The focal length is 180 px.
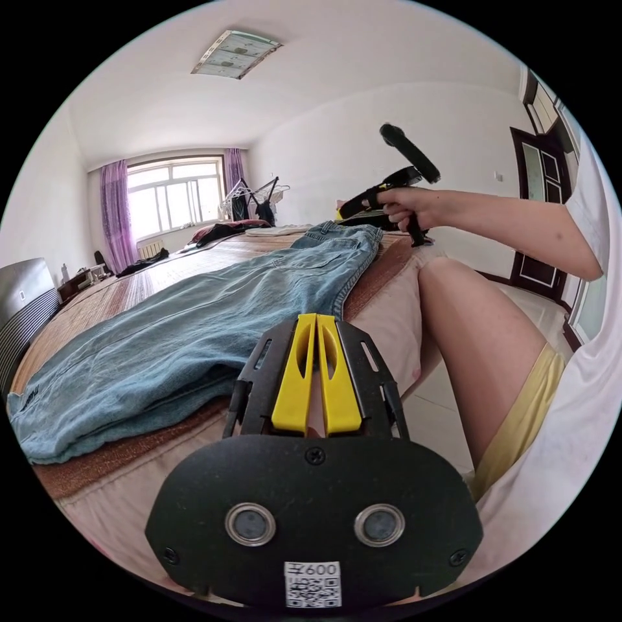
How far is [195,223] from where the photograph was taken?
3.756 m

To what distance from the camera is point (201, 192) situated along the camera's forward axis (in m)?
3.543

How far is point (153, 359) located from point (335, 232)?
0.669 meters

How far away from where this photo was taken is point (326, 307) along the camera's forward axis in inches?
11.27

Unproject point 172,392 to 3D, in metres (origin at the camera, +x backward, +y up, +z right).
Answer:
(-0.130, -0.067, -0.129)

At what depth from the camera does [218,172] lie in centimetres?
357.1

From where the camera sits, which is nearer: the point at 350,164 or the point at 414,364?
the point at 414,364

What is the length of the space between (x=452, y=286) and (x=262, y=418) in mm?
478

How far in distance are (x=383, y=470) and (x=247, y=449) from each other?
0.141 ft

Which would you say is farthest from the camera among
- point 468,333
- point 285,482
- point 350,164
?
point 350,164

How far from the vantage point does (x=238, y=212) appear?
10.559 ft

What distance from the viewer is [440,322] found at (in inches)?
15.43

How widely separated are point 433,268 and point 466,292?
139 mm

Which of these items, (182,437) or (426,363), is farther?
(426,363)

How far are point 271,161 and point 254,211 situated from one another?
1.466 meters

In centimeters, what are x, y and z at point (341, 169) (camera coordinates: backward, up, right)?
(-247.8, 248.4, 45.9)

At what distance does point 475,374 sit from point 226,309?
0.488 m

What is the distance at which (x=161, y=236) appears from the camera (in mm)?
3263

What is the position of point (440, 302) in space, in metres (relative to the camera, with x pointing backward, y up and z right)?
(-0.392, 0.038, 0.309)

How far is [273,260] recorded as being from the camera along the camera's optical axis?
54.1 cm

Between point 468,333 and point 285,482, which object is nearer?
point 285,482

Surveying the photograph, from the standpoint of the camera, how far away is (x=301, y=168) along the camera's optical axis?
9.561 feet

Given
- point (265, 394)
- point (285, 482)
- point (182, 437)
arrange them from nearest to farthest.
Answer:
point (285, 482) < point (265, 394) < point (182, 437)
